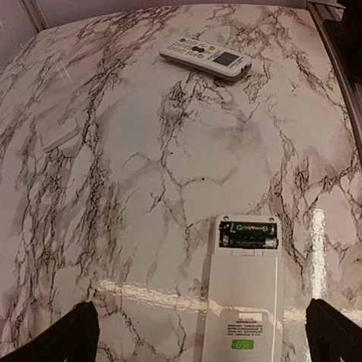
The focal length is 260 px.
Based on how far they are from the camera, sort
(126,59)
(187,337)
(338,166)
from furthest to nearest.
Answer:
(126,59), (338,166), (187,337)

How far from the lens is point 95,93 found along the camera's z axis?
337 millimetres

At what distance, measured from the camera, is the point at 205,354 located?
147 millimetres

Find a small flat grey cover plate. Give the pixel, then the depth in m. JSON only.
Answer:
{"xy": [59, 134], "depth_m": 0.300}

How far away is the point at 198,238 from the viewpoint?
207mm

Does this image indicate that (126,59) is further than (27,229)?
Yes

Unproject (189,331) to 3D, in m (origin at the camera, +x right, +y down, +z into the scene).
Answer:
(0.005, 0.113, 0.169)

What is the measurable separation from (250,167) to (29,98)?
0.38 m

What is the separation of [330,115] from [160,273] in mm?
248

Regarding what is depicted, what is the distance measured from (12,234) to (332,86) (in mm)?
426

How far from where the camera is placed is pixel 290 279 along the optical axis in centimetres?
17.6

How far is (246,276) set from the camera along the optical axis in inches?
6.75

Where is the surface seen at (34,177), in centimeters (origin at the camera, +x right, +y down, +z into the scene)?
(-17.6, -0.5, 27.5)

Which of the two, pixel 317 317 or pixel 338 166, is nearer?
pixel 317 317

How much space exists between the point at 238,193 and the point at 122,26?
0.44 m

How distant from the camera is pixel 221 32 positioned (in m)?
0.38

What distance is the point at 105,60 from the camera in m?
0.38

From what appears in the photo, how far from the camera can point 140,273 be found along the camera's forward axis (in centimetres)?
19.9
